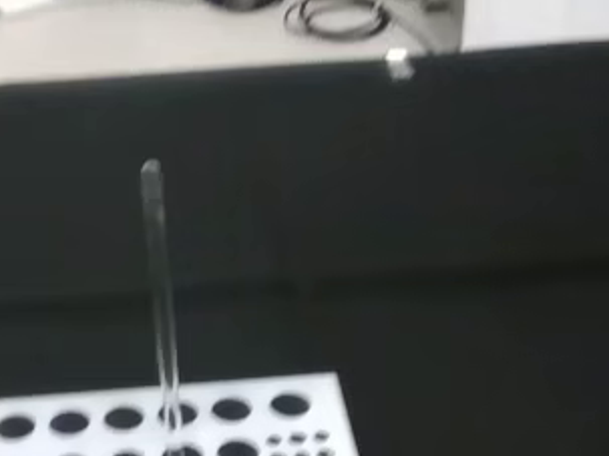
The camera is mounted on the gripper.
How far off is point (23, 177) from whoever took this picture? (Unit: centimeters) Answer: 99.2 cm.
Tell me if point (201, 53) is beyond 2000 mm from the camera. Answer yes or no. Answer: Yes.
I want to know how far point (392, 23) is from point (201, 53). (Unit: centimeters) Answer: 46.0 cm.
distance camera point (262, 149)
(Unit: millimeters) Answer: 1038 mm.
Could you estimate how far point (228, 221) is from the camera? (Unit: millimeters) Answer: 949 mm.
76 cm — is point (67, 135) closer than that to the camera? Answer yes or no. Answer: No.
